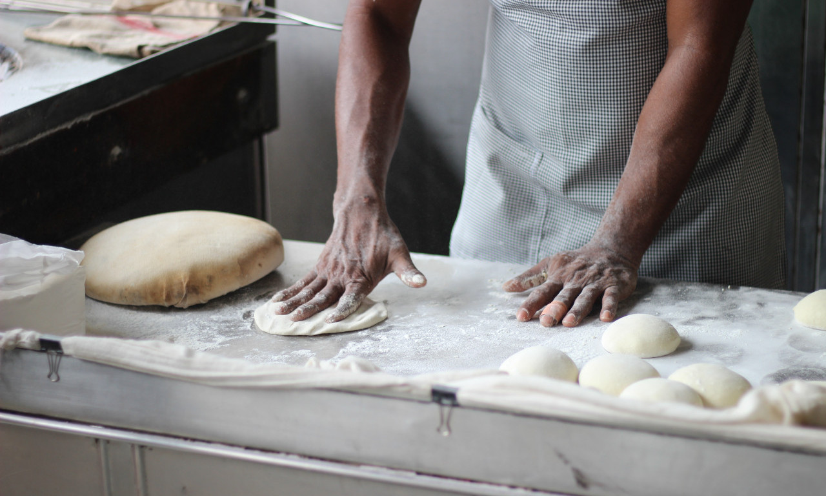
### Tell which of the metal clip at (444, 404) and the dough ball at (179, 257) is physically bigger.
dough ball

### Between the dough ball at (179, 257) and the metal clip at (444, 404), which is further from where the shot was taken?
dough ball

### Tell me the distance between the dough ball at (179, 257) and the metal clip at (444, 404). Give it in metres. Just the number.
0.67

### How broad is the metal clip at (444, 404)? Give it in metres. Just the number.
0.03

